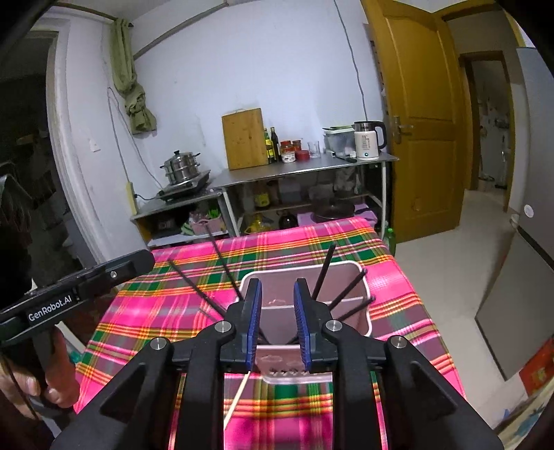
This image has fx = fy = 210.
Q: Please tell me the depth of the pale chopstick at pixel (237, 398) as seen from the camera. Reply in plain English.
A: Its depth is about 23.5 centimeters.
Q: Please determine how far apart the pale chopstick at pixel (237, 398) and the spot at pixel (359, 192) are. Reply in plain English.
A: Roughly 158.4 centimeters in a straight line.
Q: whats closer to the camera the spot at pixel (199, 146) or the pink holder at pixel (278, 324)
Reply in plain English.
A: Looks like the pink holder at pixel (278, 324).
